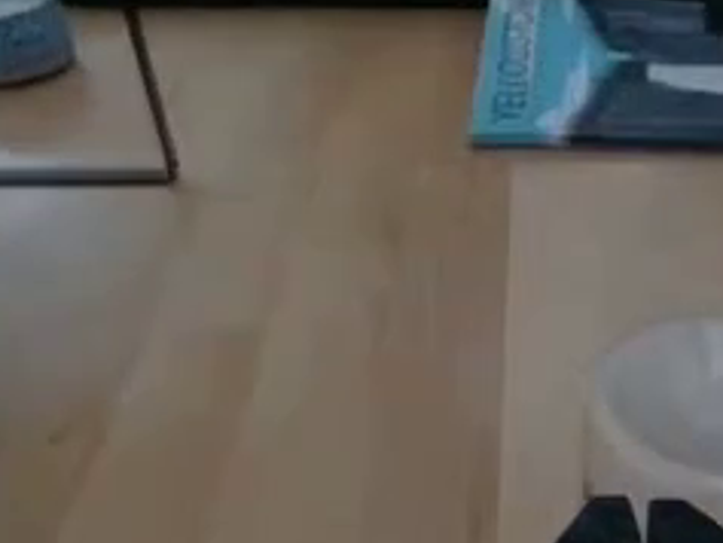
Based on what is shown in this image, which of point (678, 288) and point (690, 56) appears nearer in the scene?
point (678, 288)

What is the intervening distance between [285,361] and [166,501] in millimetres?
69

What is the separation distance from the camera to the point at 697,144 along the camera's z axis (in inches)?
17.63

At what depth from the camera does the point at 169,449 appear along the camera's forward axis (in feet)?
1.079

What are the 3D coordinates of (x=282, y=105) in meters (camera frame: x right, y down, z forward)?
(-0.036, -0.082, 0.520)

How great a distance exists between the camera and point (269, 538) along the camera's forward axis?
0.294m

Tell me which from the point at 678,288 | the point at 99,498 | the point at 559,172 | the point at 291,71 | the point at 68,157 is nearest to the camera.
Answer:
the point at 99,498

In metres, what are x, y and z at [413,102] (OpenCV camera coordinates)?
(0.028, -0.084, 0.512)

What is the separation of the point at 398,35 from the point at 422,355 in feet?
0.914

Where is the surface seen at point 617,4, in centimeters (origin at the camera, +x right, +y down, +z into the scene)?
(14.5, -15.1, 55.9)

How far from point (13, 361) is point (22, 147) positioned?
0.161 meters

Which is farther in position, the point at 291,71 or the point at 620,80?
the point at 291,71

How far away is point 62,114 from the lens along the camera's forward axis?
1.744 ft

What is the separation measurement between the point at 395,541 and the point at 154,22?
41.6 centimetres

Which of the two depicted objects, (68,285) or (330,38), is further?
(330,38)

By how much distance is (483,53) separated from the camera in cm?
52.2

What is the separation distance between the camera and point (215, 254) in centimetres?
41.9

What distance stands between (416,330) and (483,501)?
86mm

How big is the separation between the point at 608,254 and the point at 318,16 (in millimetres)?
285

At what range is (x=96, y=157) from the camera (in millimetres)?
491

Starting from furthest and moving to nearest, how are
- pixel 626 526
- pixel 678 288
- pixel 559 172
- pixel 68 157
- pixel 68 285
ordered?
pixel 68 157, pixel 559 172, pixel 68 285, pixel 678 288, pixel 626 526

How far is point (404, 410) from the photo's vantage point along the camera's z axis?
0.332 meters

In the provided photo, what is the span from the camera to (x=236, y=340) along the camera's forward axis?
371 millimetres
